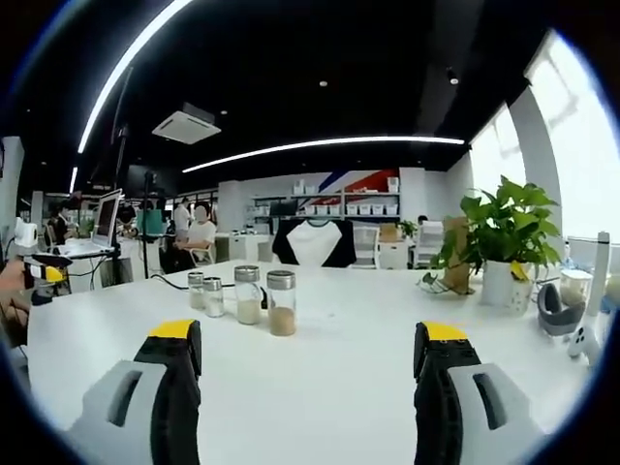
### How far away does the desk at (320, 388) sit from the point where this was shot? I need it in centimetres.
21.3 cm

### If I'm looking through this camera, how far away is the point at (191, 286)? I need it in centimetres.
44.4 cm

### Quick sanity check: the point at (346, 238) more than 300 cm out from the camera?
no

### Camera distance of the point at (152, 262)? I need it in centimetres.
178.6 cm

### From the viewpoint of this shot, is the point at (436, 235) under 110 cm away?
no

